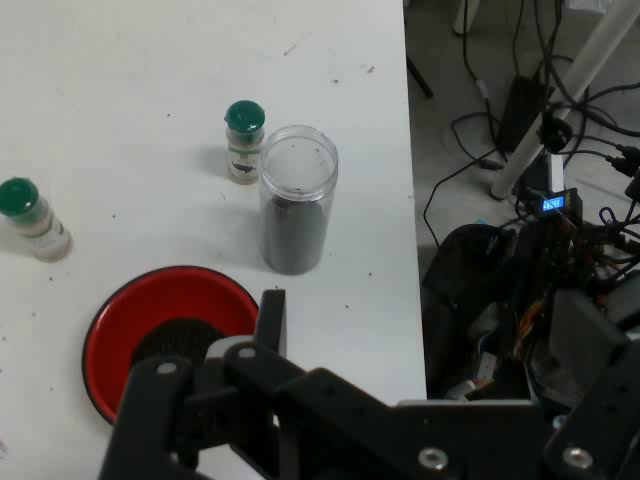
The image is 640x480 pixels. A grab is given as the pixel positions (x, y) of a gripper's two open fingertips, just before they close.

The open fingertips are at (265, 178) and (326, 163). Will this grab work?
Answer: No

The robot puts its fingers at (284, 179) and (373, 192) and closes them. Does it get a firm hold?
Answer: No

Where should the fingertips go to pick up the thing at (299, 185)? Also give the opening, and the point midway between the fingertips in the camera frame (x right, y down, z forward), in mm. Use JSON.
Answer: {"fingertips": [[247, 173], [348, 181]], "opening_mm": 84, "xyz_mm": [-18, -51, 500]}

